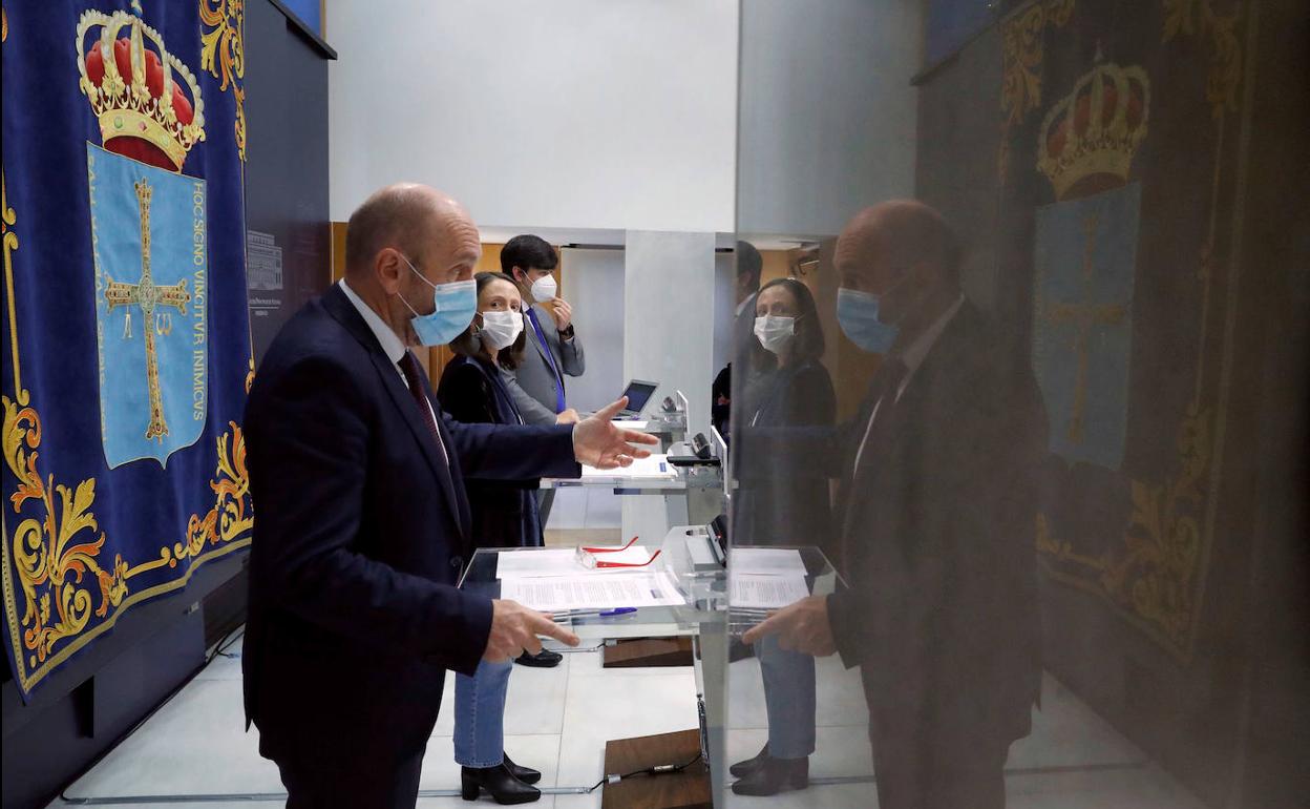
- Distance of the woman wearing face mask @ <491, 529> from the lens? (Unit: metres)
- 3.11 meters
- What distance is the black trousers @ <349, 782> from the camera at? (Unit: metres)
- 1.78 meters
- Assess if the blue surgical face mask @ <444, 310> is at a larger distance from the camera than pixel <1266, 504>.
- yes
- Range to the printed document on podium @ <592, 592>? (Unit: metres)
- 1.81 meters
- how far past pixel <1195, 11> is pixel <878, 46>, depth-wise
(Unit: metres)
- 0.12 meters
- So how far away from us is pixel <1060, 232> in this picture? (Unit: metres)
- 0.80 meters
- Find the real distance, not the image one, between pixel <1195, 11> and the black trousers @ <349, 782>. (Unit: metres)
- 1.67 meters
